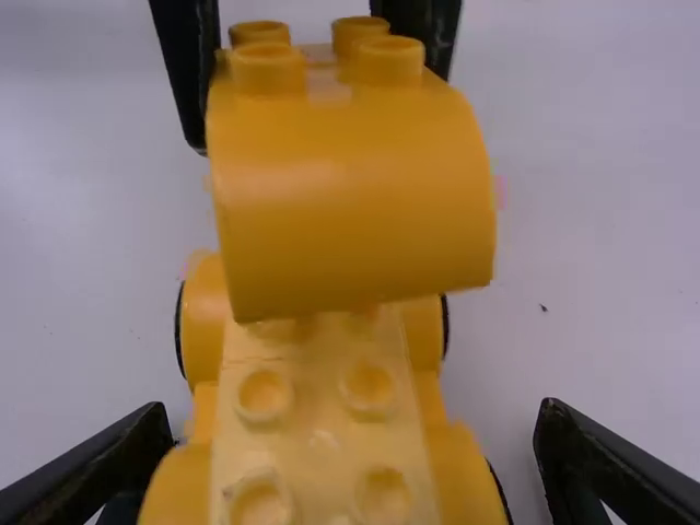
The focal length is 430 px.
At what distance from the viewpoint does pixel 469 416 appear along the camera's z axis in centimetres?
10.8

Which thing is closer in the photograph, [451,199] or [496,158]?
[451,199]

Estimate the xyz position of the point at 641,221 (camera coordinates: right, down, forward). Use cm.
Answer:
(10.8, -1.7, 15.8)

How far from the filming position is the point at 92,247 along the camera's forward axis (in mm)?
142

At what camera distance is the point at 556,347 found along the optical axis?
0.12m

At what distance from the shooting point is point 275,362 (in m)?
0.06

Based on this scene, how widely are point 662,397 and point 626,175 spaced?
103 mm

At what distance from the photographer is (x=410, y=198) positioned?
52 millimetres

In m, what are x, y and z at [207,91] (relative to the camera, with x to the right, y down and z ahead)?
(-0.022, -0.027, 0.064)

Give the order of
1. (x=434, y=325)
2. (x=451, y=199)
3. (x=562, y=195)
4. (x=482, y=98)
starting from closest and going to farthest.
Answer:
(x=451, y=199) → (x=434, y=325) → (x=562, y=195) → (x=482, y=98)

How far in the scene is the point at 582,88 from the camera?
0.23 m

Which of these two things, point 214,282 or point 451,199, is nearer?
point 451,199

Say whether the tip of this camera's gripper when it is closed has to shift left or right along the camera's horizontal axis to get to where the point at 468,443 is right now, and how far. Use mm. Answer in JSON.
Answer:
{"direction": "right", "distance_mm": 18}

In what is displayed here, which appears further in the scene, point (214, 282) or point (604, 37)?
point (604, 37)

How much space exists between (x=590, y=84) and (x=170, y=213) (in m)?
0.22

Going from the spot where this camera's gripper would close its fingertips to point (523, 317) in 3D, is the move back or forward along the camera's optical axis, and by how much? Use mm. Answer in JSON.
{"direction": "forward", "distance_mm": 34}

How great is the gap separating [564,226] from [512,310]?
0.05 meters

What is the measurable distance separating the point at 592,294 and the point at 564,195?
50 mm

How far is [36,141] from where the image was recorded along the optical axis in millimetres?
181

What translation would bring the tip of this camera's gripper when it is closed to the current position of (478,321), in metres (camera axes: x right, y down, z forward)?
(0.037, -0.019, 0.032)

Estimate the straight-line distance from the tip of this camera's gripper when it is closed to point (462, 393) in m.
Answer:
0.03

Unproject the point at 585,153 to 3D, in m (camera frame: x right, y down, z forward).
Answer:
(0.103, -0.050, 0.187)

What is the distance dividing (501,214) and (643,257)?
0.05m

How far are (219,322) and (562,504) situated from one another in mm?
75

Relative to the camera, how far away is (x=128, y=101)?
0.674 ft

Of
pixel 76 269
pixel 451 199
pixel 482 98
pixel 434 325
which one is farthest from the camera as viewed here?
pixel 482 98

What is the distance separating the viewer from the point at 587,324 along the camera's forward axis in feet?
0.42
